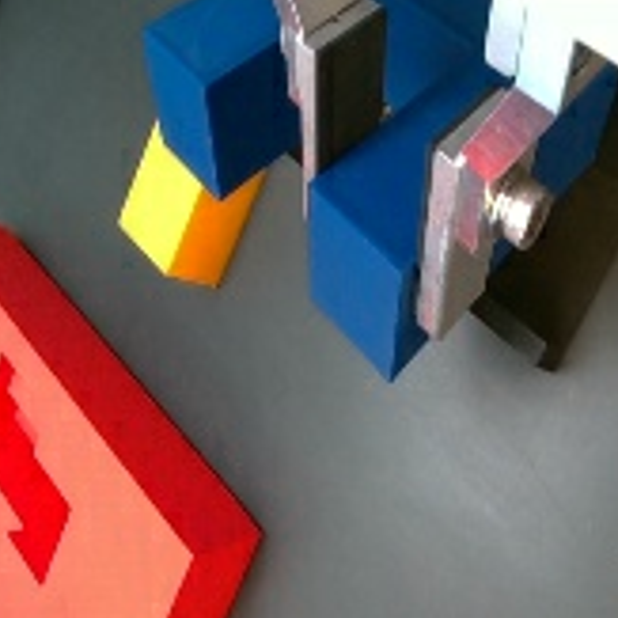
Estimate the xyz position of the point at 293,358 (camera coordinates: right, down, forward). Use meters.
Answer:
(-0.007, 0.018, 0.280)

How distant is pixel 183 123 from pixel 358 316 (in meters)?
0.078

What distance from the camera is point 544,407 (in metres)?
0.223

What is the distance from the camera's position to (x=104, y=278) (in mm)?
345

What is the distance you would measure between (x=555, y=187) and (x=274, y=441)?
15.6cm

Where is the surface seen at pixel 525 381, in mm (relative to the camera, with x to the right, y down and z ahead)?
(85, 21, 228)

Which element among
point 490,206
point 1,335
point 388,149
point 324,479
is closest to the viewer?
point 490,206

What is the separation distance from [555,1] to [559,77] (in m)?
0.028

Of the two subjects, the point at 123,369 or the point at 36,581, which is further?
the point at 123,369

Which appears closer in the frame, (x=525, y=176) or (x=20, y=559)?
(x=525, y=176)

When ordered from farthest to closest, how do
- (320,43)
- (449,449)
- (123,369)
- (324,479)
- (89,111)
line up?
1. (89,111)
2. (123,369)
3. (324,479)
4. (449,449)
5. (320,43)

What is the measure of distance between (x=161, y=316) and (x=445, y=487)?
16.6cm

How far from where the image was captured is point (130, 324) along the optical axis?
0.333 metres

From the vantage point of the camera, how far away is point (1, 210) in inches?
15.58

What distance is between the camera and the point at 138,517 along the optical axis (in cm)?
24.8

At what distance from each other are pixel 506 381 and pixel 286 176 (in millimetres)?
127

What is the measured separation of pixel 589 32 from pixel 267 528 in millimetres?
238

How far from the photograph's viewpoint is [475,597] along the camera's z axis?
229 millimetres

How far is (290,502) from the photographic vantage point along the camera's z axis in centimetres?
27.5

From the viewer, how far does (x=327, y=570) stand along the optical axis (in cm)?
26.2

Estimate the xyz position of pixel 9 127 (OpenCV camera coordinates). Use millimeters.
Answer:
(-190, -86, 399)

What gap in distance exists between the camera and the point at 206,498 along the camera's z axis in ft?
0.892

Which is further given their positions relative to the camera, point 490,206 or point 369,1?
point 369,1
